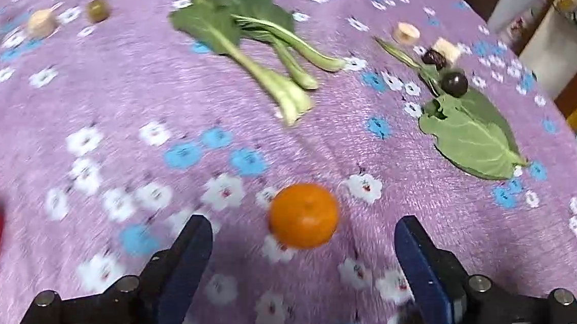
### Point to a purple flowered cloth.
152,99

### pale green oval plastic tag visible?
no

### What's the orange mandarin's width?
3.7 cm

